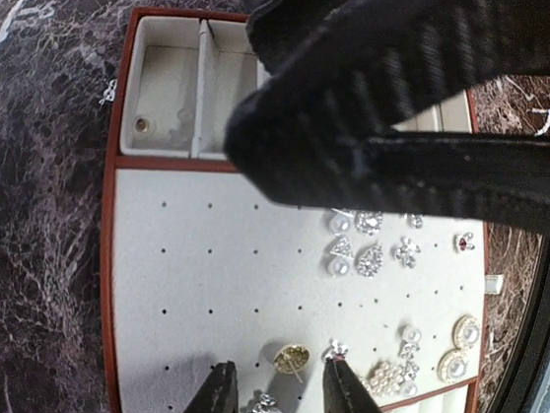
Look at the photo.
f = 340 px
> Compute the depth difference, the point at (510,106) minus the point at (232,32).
Close to 65 mm.
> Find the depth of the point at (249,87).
It's roughly 132 mm from the lens.
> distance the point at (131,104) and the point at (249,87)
Roughly 49 mm in a straight line.
